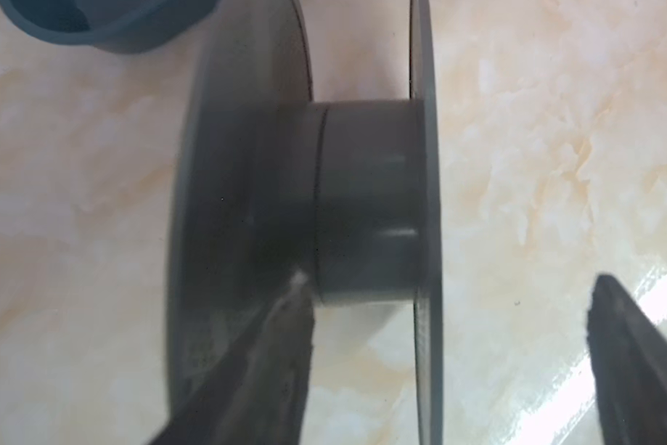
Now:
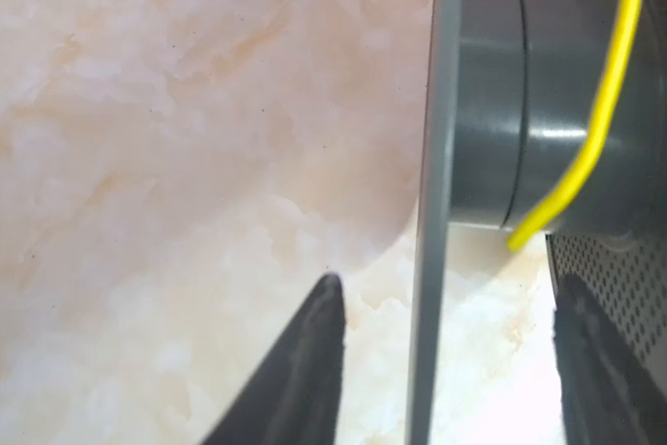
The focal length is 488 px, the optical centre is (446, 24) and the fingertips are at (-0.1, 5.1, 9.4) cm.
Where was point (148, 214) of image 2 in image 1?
[47, 343]
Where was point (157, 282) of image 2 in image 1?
[49, 409]
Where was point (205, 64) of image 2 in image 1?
[111, 196]
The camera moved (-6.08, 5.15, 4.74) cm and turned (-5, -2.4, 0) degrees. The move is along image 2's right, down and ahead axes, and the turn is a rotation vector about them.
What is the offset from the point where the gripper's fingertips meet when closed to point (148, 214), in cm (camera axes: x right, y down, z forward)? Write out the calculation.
Same point in image 1: (47, 343)
Lens distortion: small, but non-square pixels can throw off triangulation
Depth by eye: about 24.9 cm
Right of the camera: about -15.2 cm
Down from the camera: about 9.0 cm
Offset = (right, down, depth) - fingertips = (-15.2, 9.0, 24.9) - (-0.1, 5.1, 9.4) = (-15.1, 3.9, 15.5) cm
Would closing now pinch that exact spot? no
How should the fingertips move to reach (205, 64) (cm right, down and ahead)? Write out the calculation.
Same point in image 1: (111, 196)
Lens distortion: small, but non-square pixels can throw off triangulation
Depth by eye: about 26.8 cm
Right of the camera: about -13.2 cm
Down from the camera: about 2.0 cm
Offset = (right, down, depth) - fingertips = (-13.2, 2.0, 26.8) - (-0.1, 5.1, 9.4) = (-13.1, -3.1, 17.4) cm
Would closing now pinch that exact spot? no
